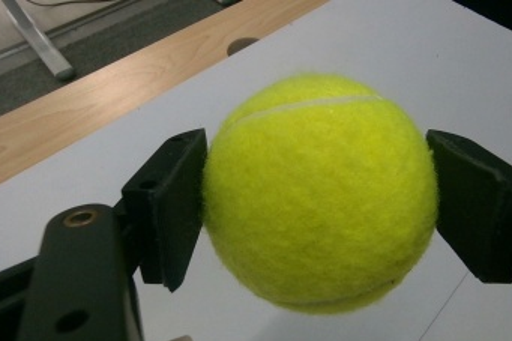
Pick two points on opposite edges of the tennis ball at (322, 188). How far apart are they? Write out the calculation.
Physical size ≈ 5.3 cm
Edge pixels: (203, 194), (435, 183)
Apparent size = √((435 − 203)² + (194 − 183)²) = 232 px
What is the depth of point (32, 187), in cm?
25.7
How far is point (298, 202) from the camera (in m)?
0.06
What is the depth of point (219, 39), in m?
0.40
